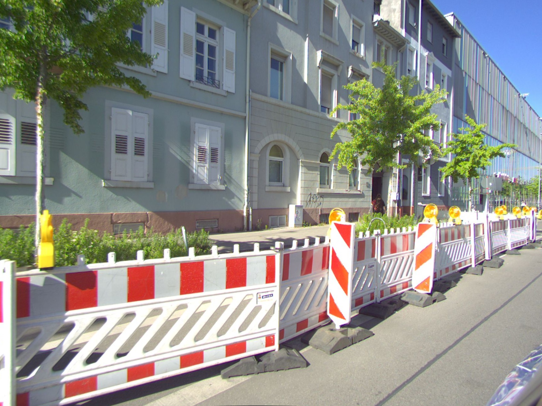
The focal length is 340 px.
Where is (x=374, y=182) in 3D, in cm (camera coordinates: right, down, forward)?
(693, -135, 2278)

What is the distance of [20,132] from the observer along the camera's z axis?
25.2 ft

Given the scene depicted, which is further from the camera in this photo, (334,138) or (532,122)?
(532,122)

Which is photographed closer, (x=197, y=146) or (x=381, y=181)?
(x=197, y=146)

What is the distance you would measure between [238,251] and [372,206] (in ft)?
29.7

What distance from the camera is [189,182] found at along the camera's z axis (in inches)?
435

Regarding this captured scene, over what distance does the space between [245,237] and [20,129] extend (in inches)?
264

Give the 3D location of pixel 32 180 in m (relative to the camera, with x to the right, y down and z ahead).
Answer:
(-5.78, -0.52, 7.89)

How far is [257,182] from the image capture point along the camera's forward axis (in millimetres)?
13305

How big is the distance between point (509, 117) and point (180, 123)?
49.5 metres

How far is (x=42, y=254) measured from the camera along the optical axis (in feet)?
14.6

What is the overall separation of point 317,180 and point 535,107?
63164 millimetres

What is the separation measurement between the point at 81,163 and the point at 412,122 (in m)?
11.7

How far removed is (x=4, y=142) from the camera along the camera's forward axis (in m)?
7.49

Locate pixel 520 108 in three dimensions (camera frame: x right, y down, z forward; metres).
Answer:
(36.41, -13.36, 50.55)

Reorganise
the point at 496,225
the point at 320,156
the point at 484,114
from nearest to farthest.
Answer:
1. the point at 496,225
2. the point at 320,156
3. the point at 484,114

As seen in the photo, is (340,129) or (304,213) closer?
(304,213)

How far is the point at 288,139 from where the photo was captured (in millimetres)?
14483

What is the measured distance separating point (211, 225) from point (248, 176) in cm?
241

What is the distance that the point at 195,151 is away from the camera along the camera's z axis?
36.7 ft

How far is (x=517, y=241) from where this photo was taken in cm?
1089

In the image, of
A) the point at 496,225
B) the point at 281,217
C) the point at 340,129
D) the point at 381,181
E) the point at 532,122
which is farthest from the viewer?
the point at 532,122

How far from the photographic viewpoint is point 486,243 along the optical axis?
8.42m
